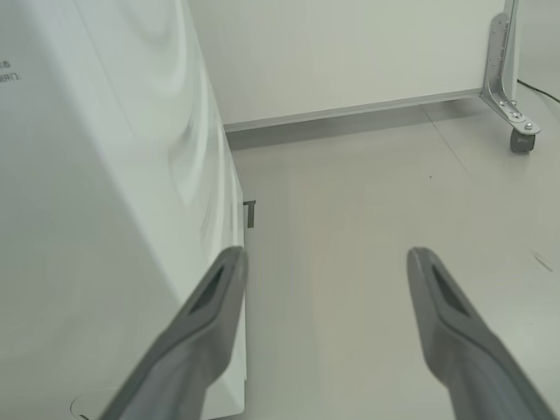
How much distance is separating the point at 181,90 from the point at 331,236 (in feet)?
1.124

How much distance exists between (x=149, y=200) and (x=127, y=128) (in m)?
0.047

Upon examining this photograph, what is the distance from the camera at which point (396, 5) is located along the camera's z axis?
28.36 inches

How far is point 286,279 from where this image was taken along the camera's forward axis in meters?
0.604

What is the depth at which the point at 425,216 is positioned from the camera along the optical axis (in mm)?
663

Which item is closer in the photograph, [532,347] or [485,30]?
[532,347]

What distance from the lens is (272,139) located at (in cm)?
92.9

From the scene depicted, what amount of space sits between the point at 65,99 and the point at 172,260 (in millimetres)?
133

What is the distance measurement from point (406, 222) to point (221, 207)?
1.032 ft

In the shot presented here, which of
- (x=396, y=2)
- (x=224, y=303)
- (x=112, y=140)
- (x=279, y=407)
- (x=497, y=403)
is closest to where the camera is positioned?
(x=497, y=403)

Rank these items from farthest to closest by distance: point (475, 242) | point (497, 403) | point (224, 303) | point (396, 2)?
point (396, 2), point (475, 242), point (224, 303), point (497, 403)

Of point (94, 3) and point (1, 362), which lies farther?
point (1, 362)

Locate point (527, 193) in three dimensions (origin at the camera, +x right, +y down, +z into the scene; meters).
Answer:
(0.419, -0.028, 0.666)

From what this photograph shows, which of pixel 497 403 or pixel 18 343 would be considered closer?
pixel 497 403

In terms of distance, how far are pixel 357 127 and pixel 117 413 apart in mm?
904

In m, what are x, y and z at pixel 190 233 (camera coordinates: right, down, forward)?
(-0.076, 0.021, 0.355)

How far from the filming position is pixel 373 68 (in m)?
0.796

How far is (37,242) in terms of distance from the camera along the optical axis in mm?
255

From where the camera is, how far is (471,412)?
6.5cm

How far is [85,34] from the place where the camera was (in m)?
0.222

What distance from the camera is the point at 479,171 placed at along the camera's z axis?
734mm

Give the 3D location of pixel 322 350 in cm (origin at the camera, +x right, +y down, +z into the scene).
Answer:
(5.3, 17.5, 50.1)

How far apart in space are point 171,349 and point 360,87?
0.818 meters
